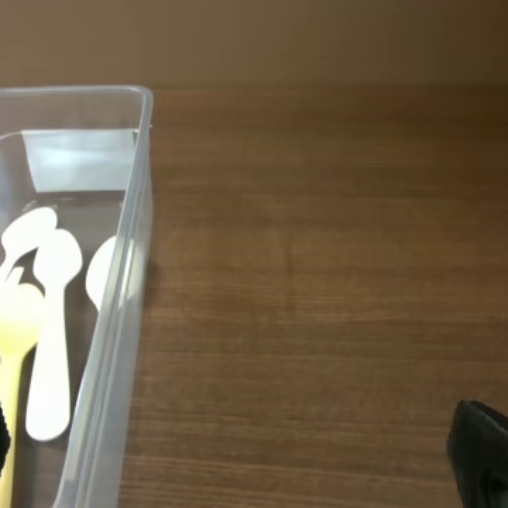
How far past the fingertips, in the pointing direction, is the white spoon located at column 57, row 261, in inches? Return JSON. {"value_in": 8.7}
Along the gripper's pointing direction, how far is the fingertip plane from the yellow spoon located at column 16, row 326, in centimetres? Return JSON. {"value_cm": 16.8}
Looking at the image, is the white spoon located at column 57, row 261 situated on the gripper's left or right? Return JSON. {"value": "left"}
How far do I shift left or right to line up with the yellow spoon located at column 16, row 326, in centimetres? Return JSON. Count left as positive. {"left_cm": 13.3}
